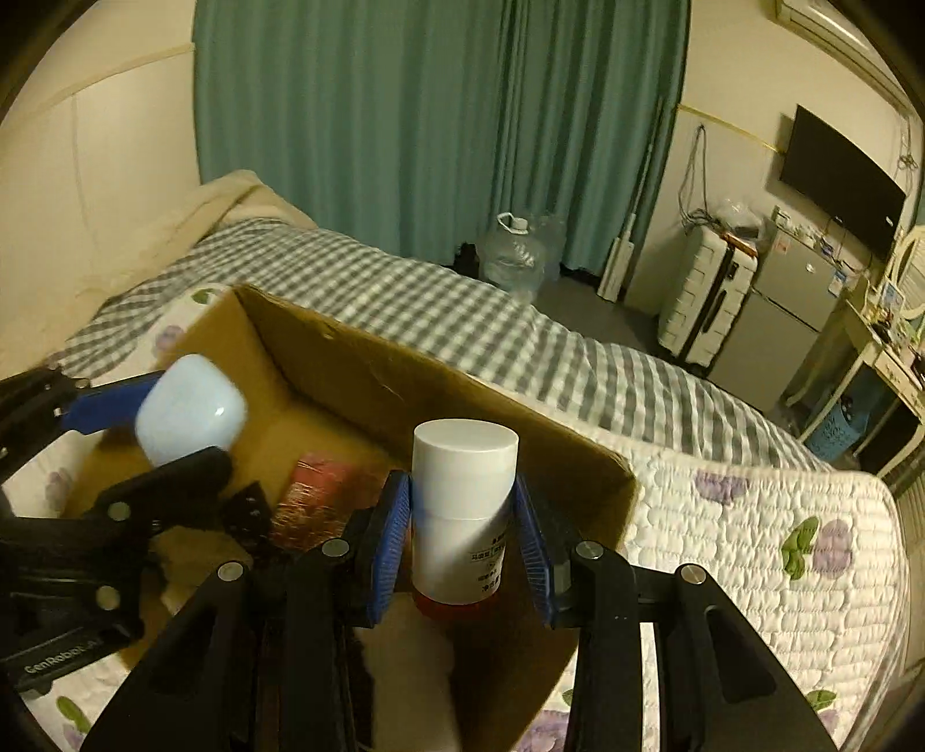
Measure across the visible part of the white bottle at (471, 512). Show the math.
Real size ≈ 3.2 cm
Edge pixels: (412, 508), (509, 516)
Apparent size = sqrt((509 - 412)^2 + (516 - 508)^2) = 97 px
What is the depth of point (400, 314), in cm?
31.6
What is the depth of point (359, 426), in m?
0.230
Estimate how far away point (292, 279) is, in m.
0.360
